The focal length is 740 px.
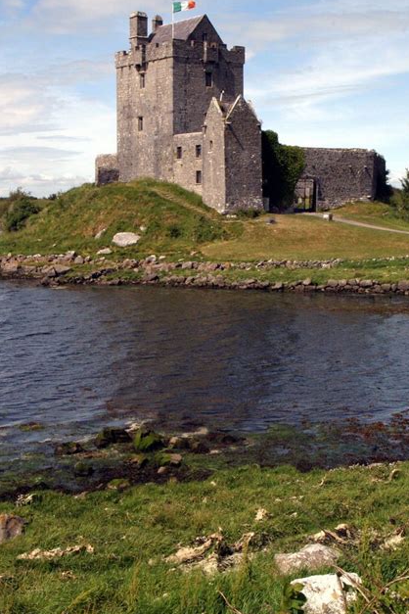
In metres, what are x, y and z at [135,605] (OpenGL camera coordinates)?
(-0.70, -3.01, -7.48)

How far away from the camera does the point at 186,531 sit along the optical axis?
11.3 meters

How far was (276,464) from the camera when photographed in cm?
1594

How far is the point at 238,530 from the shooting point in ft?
35.7

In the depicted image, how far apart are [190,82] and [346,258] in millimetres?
23254

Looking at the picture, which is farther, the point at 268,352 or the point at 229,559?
the point at 268,352

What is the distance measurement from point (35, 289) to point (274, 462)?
32.1m

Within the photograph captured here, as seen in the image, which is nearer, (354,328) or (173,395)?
(173,395)

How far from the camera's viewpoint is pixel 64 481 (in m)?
15.1

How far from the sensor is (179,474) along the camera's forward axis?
15326 millimetres

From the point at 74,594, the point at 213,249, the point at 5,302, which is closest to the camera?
the point at 74,594

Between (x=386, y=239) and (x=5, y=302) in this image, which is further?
(x=386, y=239)

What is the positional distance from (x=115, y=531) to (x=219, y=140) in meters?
47.7

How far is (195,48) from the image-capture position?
60397 millimetres

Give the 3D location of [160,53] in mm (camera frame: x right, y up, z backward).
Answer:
(-3575, 20811, -60223)

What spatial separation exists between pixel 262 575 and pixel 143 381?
15477mm

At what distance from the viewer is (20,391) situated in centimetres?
2255

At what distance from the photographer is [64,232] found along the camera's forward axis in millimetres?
59668

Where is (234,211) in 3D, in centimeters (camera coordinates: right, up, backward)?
(231, 741, -5675)

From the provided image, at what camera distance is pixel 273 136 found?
6064 cm

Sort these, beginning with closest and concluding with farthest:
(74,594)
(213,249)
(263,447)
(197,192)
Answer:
(74,594)
(263,447)
(213,249)
(197,192)

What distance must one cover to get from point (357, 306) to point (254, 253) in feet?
44.1

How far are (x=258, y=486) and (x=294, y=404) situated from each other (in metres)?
6.70
